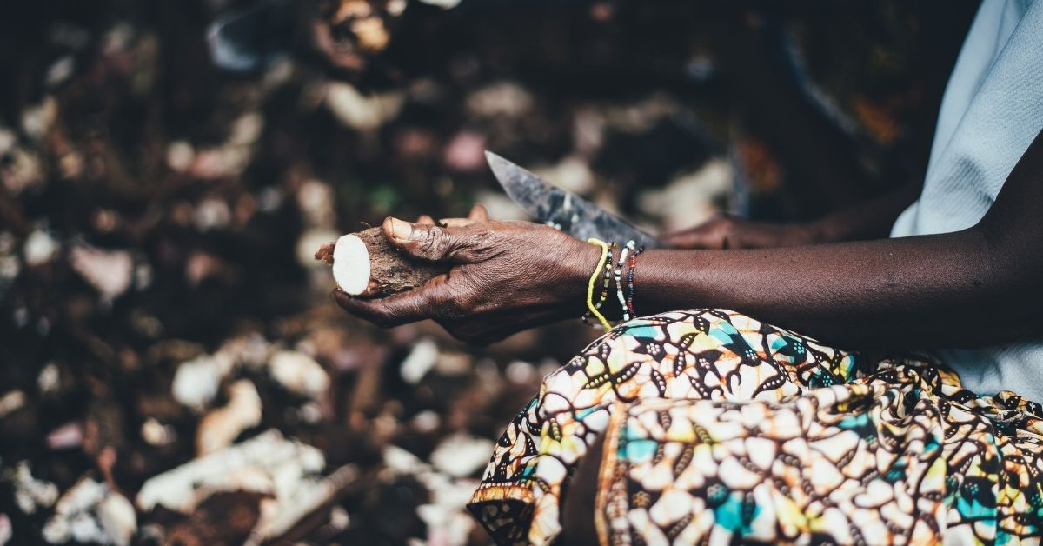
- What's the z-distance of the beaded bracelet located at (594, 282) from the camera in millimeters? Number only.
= 641
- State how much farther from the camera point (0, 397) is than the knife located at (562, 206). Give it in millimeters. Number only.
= 198
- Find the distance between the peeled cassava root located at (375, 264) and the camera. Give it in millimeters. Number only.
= 638
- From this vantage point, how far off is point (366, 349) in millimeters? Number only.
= 1072
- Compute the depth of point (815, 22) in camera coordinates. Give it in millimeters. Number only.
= 1079
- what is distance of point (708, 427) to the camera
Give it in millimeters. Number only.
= 509
